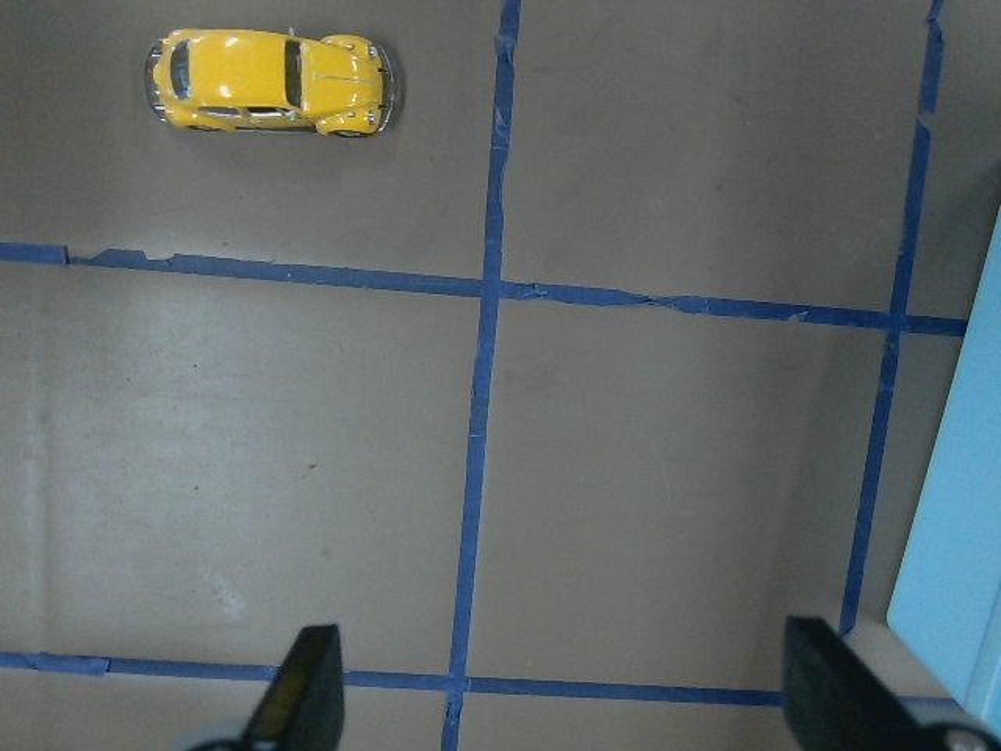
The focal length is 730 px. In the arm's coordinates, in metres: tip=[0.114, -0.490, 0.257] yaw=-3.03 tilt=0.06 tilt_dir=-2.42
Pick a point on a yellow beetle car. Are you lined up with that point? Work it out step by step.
Yellow beetle car: at (213, 79)
Spot straight below the gripper: (503, 441)
Error right in the picture ≈ -0.140 m
Error up in the picture ≈ 0.192 m
Picture right, in the arm's axes = (cos(yaw), sin(yaw)) = (cos(-3.03), sin(-3.03)) = (-0.994, -0.111)
Picture up, in the arm's axes = (-sin(yaw), cos(yaw)) = (0.111, -0.994)
Move = error right × picture right + error up × picture up = -0.140 × (-0.994, -0.111) + 0.192 × (0.111, -0.994) = (0.160, -0.175) m
Goal = tip + move = (0.114, -0.490) + (0.160, -0.175) = (0.274, -0.665) m
Length of the move = √(0.160² + (-0.175)²) = 0.237 m
Lined up (within 0.02 m)? 0.237 ≥ 0.02, so no
